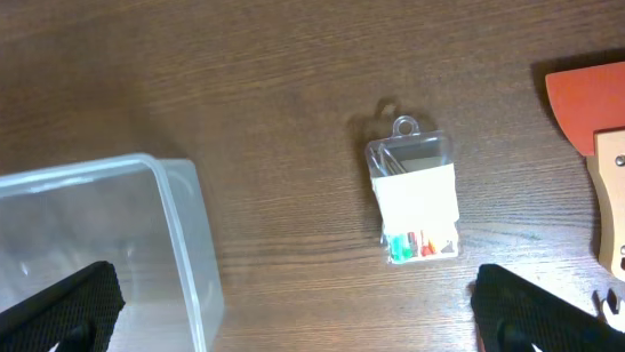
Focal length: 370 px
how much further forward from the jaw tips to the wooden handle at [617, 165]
19.2 cm
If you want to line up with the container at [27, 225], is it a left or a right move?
left
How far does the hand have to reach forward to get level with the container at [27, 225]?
25.5 cm
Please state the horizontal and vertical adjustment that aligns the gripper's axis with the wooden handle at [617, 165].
26.0 cm right, 6.6 cm down
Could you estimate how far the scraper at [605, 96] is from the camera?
29.0 cm
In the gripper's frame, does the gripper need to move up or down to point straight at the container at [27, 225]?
down
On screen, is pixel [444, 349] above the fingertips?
no
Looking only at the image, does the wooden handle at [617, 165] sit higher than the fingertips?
yes
